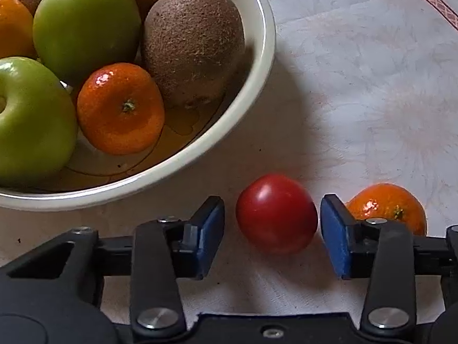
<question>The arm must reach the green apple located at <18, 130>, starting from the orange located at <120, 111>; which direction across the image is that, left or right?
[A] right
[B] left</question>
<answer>B</answer>
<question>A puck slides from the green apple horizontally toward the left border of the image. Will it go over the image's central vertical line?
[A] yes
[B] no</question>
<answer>B</answer>
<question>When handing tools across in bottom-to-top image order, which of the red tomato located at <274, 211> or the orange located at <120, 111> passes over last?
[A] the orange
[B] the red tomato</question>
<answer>A</answer>
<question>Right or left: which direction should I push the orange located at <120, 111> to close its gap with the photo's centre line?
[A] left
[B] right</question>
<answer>B</answer>
